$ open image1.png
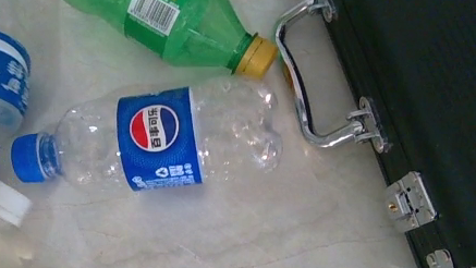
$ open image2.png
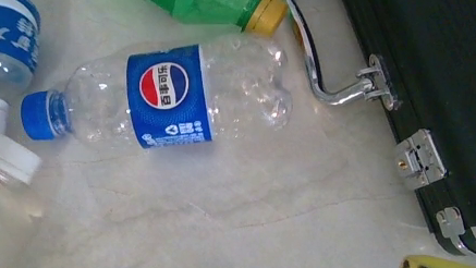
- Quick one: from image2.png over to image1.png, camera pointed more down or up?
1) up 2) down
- 1) up
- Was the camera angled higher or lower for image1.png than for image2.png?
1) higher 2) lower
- 1) higher
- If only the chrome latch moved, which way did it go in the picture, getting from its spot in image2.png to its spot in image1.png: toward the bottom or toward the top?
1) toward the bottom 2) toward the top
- 1) toward the bottom
